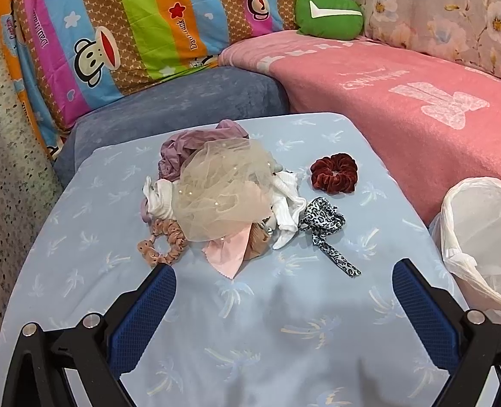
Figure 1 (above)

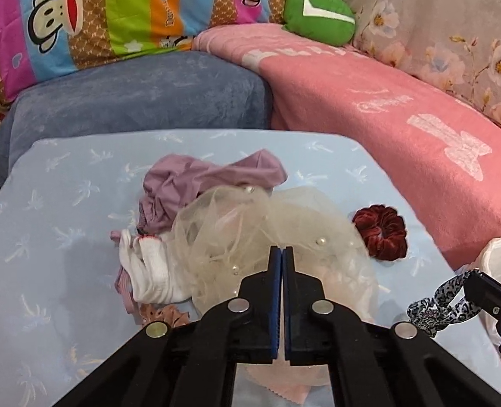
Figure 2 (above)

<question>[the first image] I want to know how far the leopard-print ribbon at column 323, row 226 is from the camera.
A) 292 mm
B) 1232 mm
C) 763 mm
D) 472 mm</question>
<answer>A) 292 mm</answer>
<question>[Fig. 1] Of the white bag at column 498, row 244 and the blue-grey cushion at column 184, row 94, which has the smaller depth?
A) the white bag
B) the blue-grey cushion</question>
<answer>A) the white bag</answer>
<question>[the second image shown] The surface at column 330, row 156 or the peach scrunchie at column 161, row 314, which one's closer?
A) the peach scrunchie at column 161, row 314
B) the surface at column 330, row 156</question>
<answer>A) the peach scrunchie at column 161, row 314</answer>
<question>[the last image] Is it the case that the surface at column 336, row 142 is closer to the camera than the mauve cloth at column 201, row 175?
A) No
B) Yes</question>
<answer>A) No</answer>
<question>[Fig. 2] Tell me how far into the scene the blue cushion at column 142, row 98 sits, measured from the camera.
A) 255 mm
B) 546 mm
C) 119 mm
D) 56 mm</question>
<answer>B) 546 mm</answer>
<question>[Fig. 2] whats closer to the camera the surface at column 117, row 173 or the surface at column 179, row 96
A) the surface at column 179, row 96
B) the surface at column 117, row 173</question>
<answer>B) the surface at column 117, row 173</answer>
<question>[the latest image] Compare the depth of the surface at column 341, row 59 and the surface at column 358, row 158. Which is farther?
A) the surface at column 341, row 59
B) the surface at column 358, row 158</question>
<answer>A) the surface at column 341, row 59</answer>
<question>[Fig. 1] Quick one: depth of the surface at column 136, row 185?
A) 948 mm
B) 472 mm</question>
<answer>B) 472 mm</answer>
